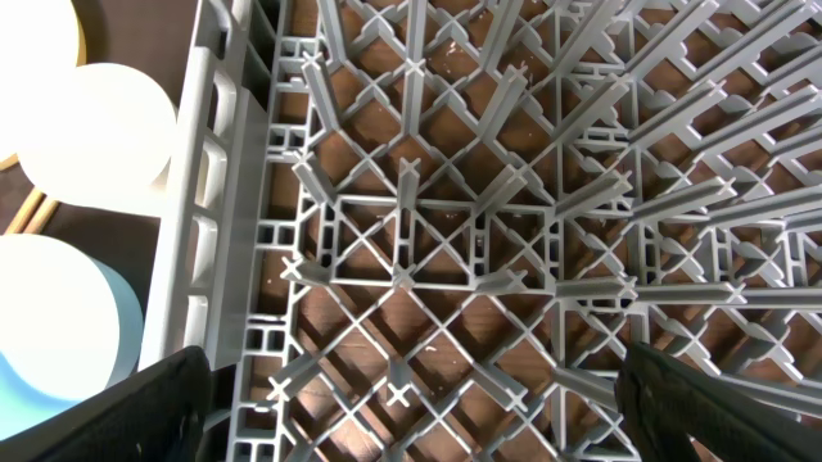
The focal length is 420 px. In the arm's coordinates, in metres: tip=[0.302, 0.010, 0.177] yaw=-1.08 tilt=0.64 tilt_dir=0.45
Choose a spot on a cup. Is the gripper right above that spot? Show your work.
Cup: at (96, 128)
Going straight down, the gripper lands at: (398, 341)
Offset right in the image ~ -0.153 m
Offset up in the image ~ 0.106 m
Image right, in the arm's axes = (cos(yaw), sin(yaw)) = (cos(-1.08), sin(-1.08)) = (0.471, -0.882)
Image up, in the arm's axes = (-sin(yaw), cos(yaw)) = (0.882, 0.471)
Move = offset right * image right + offset up * image up = -0.153 * (0.471, -0.882) + 0.106 * (0.882, 0.471) = (0.021, 0.185) m
Goal = tip + move = (0.302, 0.010) + (0.021, 0.185) = (0.323, 0.195) m
Length of the move = sqrt(0.021**2 + 0.185**2) = 0.186 m
Lined up (within 0.02 m)? 0.186 >= 0.02, so no
